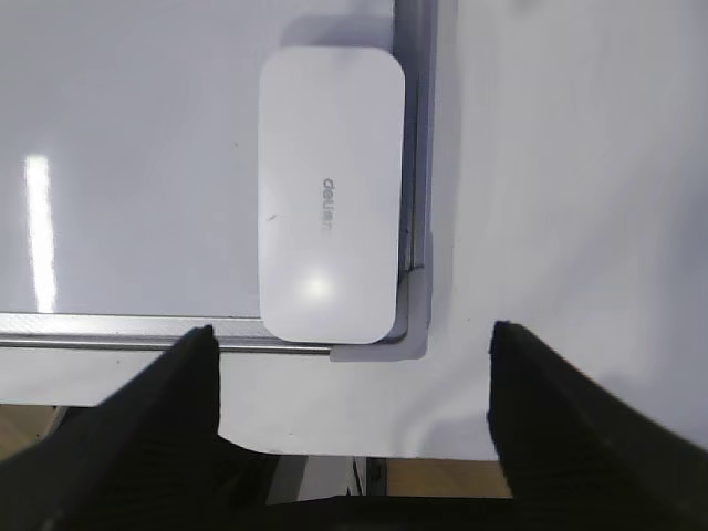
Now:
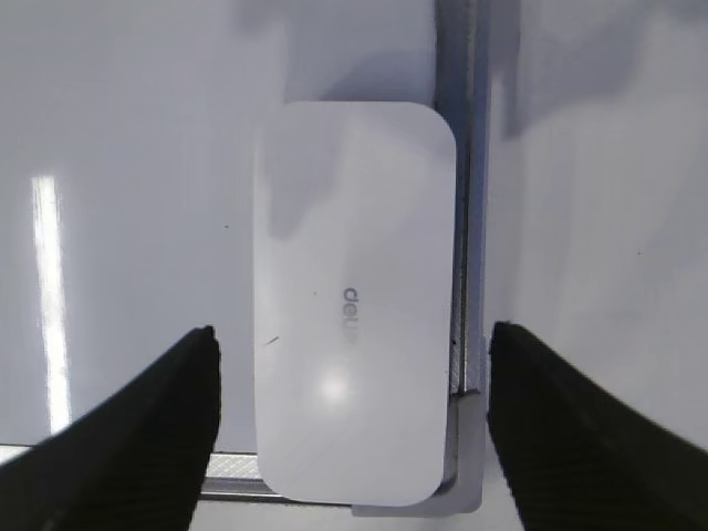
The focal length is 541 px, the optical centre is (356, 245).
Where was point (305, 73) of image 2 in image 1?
[297, 28]
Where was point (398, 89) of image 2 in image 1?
[366, 41]
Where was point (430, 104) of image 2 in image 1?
[389, 50]
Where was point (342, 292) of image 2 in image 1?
[322, 181]
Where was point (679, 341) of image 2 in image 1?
[573, 234]
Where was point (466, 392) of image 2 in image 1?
[414, 267]
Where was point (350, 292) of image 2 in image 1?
[328, 182]
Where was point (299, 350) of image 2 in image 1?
[292, 226]
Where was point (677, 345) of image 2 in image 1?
[571, 238]
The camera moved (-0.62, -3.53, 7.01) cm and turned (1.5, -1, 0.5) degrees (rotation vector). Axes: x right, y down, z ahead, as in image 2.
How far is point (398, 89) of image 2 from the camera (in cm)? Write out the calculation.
In image 1: (366, 41)
Lens distortion: small
With the camera's turn undone = (366, 41) rotated by (-1.5, 1, -0.5) degrees = (374, 57)
Parallax in y = 57 − 89 = -32 px
Pixels from centre = 57 − 245 = -188 px
Depth = (focal length × move down − pixels from centre × move ahead) / parallax = (541 × (-3.53) − (-188) × 7.01) / (-32) = (-1909.73 − (-1317.88)) / (-32) = -591.85 / (-32) = 18.5 cm
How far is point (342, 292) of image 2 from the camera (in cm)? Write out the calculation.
In image 1: (322, 181)
Lens distortion: small
With the camera's turn undone = (322, 181) rotated by (-1.5, 1, -0.5) degrees = (331, 196)
Parallax in y = 196 − 292 = -96 px
Pixels from centre = 196 − 245 = -49 px
Depth = (focal length × move down − pixels from centre × move ahead) / parallax = (541 × (-3.53) − (-49) × 7.01) / (-96) = (-1909.73 − (-343.49)) / (-96) = -1566.24 / (-96) = 16.3 cm
